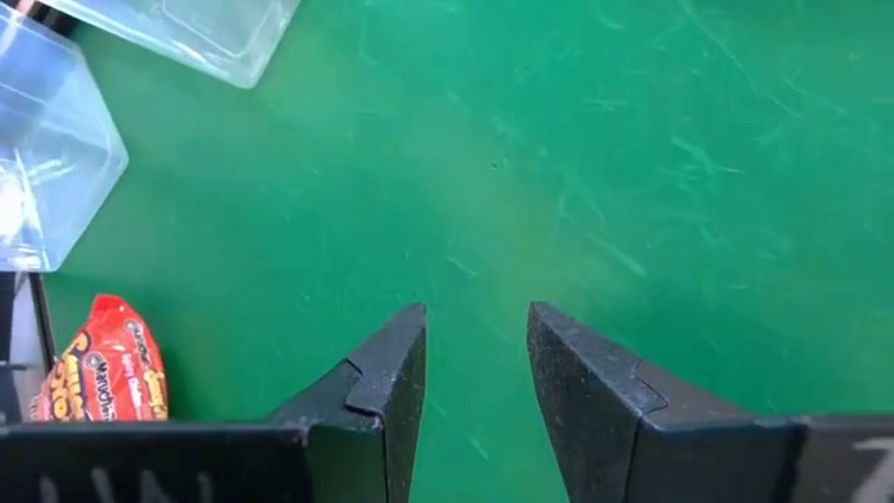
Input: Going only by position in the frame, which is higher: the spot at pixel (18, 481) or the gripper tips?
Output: the gripper tips
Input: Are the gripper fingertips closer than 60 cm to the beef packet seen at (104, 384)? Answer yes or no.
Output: yes
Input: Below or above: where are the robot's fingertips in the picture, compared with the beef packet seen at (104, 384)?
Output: above
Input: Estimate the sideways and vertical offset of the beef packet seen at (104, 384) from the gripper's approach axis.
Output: 22.6 cm to the left; 12.4 cm down
